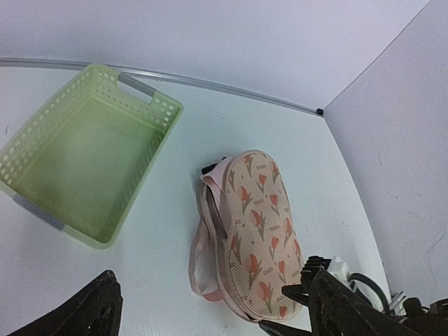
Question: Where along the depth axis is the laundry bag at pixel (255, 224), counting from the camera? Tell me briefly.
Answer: The camera is separated from the laundry bag at pixel (255, 224) by 378 mm.

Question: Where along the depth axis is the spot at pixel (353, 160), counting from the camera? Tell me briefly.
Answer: The camera is separated from the spot at pixel (353, 160) by 770 mm.

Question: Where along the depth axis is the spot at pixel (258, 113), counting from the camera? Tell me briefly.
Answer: The camera is separated from the spot at pixel (258, 113) by 665 mm.

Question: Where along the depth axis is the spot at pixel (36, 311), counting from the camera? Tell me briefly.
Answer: The camera is separated from the spot at pixel (36, 311) by 222 mm.

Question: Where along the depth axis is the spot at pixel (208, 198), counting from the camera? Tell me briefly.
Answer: The camera is separated from the spot at pixel (208, 198) by 419 mm.

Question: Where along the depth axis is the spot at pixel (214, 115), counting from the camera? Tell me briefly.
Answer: The camera is separated from the spot at pixel (214, 115) by 576 mm.

